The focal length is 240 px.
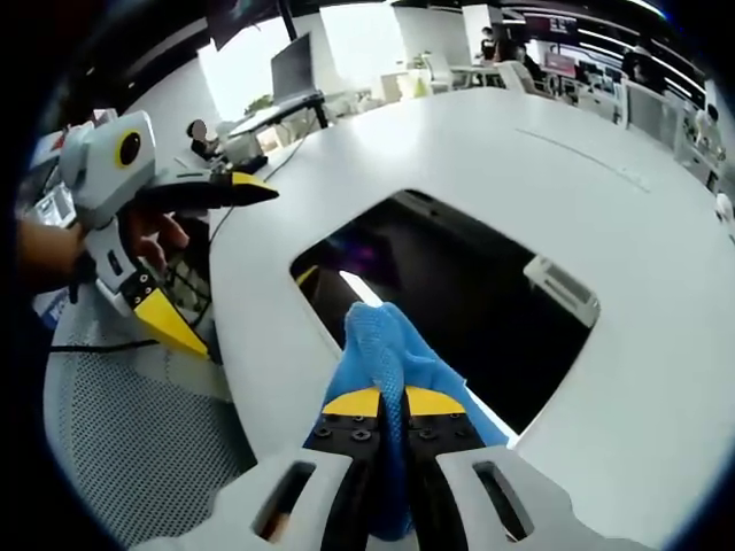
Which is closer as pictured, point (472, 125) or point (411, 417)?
point (411, 417)

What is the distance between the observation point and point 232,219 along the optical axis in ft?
1.119

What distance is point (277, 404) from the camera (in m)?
0.142

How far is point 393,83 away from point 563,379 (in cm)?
480.6

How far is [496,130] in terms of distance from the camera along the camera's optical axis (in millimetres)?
360

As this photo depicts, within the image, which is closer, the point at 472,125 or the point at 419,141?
the point at 419,141

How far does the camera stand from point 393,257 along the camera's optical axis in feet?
0.649

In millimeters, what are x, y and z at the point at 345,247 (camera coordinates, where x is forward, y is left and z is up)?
(220, 35, 31)

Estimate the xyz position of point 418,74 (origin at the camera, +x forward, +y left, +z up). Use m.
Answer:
(2.643, -0.535, 3.147)

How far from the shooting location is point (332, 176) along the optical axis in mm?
336

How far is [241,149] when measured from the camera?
196.5 cm

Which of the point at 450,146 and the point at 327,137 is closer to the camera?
the point at 450,146

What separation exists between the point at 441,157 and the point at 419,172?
0.054 metres

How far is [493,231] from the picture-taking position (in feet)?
0.633

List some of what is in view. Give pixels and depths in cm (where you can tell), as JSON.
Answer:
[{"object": "mesh chair seat", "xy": [126, 448]}, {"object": "cloth", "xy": [384, 357], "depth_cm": 11.4}, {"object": "mirror", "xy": [459, 299]}]

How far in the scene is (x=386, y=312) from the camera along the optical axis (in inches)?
5.16

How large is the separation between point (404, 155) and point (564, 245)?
26.1 centimetres
